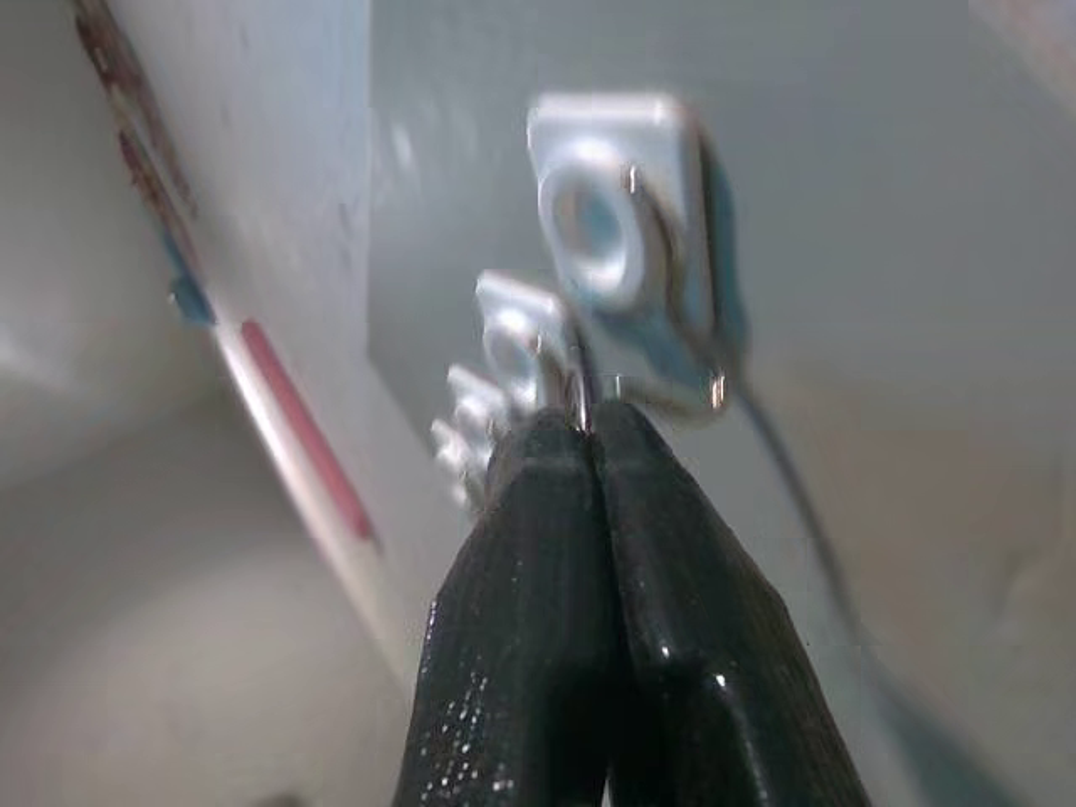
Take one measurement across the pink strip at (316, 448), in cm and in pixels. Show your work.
Real span: about 28.5 cm
Edge pixels: (245, 323), (368, 537)
Apparent span = sqrt((368 - 245)^2 + (537 - 323)^2) = 247 px
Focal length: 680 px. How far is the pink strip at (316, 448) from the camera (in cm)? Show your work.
Depth = focal length * real span / apparent span = 680 * 28.5 / 247 = 78.5 cm
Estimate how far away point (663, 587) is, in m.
0.062
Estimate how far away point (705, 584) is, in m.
0.062
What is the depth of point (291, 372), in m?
0.729
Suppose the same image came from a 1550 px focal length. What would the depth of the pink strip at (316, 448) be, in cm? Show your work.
Depth = focal length * real span / apparent span = 1550 * 28.5 / 247 = 178.8 cm
